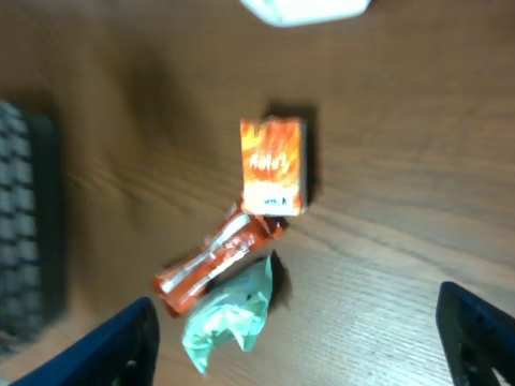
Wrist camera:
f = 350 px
Calling sorted(objects, key=lambda o: o.y) on pixel coordinates with y pointing down, which is first, the packet @ (273, 138) or the green pouch?
the packet

If the gripper swept sideways toward the green pouch, which of its sides, right or left, would the gripper reach first, as seen from the camera?
right

